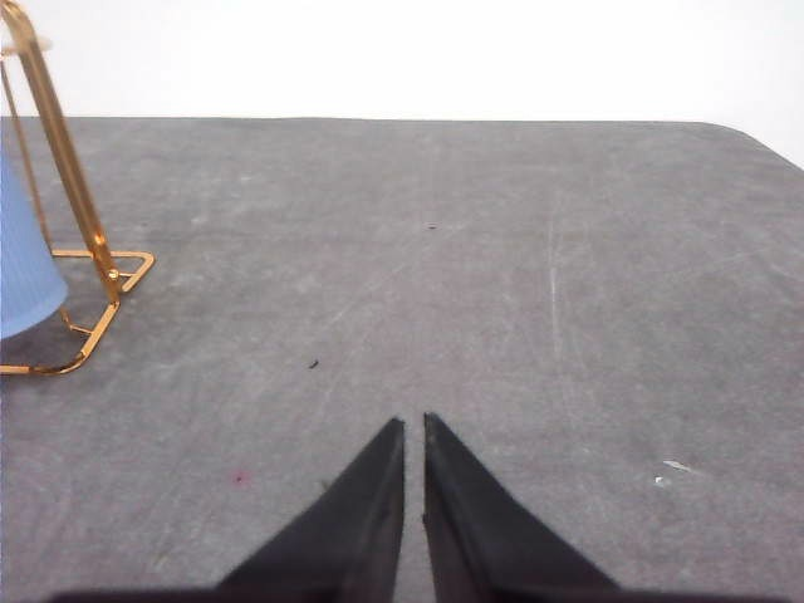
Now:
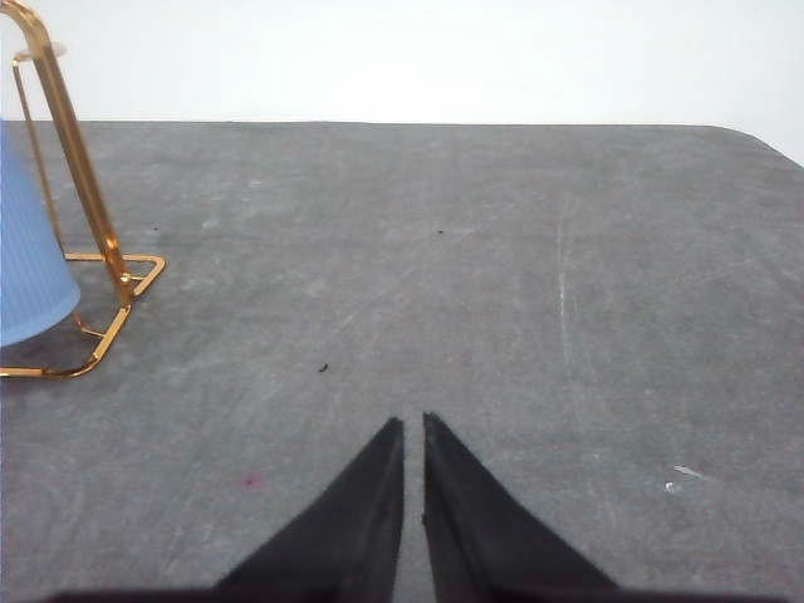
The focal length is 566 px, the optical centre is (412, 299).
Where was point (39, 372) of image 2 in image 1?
[26, 369]
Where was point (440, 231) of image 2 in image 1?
[431, 227]
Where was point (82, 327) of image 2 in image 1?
[69, 324]
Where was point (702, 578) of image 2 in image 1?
[692, 571]
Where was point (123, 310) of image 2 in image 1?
[111, 307]
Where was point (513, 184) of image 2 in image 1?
[504, 180]
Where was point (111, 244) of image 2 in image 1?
[98, 240]
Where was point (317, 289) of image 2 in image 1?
[307, 285]
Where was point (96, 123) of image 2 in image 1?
[84, 119]
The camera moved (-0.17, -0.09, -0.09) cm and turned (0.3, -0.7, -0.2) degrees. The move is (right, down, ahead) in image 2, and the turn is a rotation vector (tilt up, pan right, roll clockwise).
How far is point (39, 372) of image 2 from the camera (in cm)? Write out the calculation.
In image 1: (26, 369)
Lens distortion: small
Corrected for the turn = (26, 369) rotated by (-0.3, 0.7, 0.2) degrees = (36, 370)
Shift in x = 36 − 39 = -3 px, too small to triangulate
Depth by eye ≈ 30.4 cm
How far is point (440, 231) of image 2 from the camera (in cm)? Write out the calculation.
In image 1: (431, 227)
Lens distortion: small
Corrected for the turn = (431, 227) rotated by (-0.3, 0.7, 0.2) degrees = (438, 230)
Shift in x = 438 − 440 = -2 px, too small to triangulate
Depth by eye ≈ 45.2 cm
